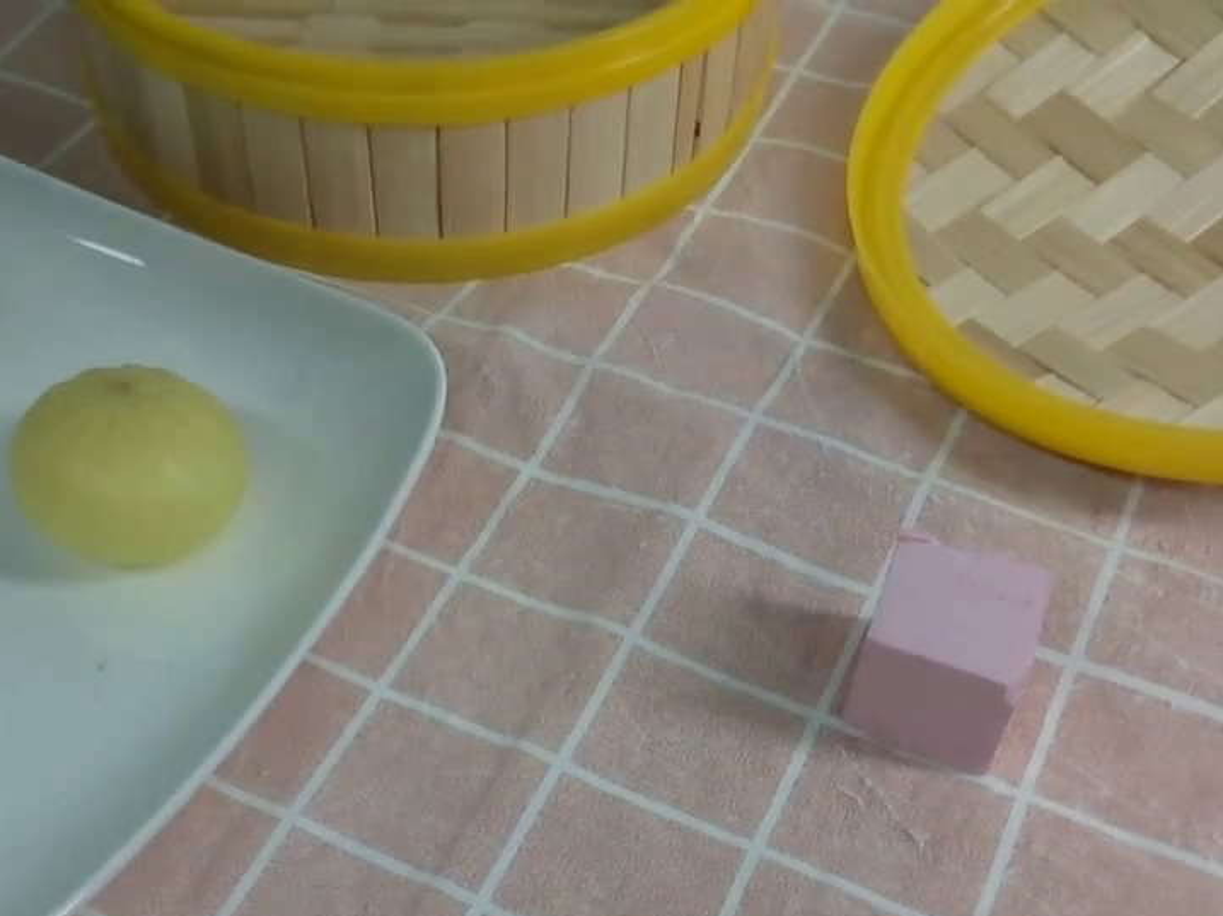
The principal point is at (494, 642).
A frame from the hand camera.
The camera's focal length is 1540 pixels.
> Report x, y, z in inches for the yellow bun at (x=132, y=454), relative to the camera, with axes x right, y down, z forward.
[-3.3, -1.7, 14.0]
